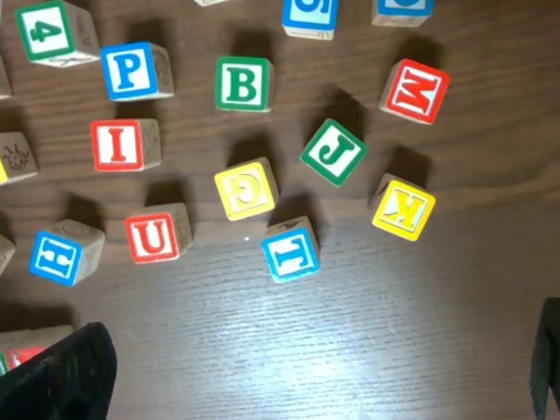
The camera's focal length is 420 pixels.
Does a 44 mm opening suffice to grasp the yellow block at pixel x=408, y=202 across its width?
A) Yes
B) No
A)
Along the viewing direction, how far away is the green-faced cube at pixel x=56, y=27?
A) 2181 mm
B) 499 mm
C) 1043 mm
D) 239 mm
D)
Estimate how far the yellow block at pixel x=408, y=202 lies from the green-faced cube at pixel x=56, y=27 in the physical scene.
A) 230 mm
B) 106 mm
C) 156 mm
A)
